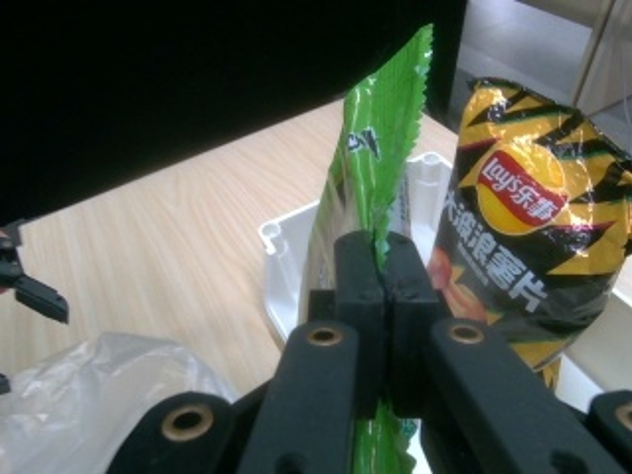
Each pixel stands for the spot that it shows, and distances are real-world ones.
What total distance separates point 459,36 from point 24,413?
1406 millimetres

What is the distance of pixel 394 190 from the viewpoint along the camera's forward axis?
0.096 metres

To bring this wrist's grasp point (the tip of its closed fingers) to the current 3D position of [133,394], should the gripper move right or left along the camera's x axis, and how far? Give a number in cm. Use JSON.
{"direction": "left", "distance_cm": 11.6}

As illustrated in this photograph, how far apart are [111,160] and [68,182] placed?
0.442 feet

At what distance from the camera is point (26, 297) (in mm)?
299

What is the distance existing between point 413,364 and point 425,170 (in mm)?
361

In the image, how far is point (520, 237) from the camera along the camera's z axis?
0.255 meters

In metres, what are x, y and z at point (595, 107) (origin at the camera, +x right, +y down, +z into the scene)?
(1.053, -0.487, 1.570)

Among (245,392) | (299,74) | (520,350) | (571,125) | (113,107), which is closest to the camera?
(571,125)

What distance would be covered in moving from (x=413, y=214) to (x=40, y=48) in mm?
1044

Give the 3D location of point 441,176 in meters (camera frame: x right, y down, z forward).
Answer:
(0.123, -0.059, 0.416)

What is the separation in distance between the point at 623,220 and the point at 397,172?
0.585ft

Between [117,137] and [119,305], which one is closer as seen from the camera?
[119,305]

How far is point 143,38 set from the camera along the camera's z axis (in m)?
1.124

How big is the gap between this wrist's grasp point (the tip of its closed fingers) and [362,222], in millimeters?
11

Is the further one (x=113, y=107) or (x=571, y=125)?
(x=113, y=107)

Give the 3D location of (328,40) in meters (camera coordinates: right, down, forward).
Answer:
(0.043, -0.623, 1.358)

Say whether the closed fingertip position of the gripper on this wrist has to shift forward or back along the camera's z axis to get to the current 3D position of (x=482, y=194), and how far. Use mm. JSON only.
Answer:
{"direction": "forward", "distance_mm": 166}

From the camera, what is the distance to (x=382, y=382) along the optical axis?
82mm

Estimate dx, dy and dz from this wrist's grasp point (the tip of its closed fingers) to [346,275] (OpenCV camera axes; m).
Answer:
(-0.007, 0.001, -0.026)

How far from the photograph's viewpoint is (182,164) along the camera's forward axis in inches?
23.23

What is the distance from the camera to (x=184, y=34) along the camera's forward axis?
45.75 inches

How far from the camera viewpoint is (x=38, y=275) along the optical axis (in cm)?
47.6

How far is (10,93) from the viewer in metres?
1.063

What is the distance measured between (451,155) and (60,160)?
43.72 inches

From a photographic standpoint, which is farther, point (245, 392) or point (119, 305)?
point (119, 305)

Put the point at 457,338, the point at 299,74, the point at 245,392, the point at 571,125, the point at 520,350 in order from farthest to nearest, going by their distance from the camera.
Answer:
1. the point at 299,74
2. the point at 245,392
3. the point at 520,350
4. the point at 571,125
5. the point at 457,338
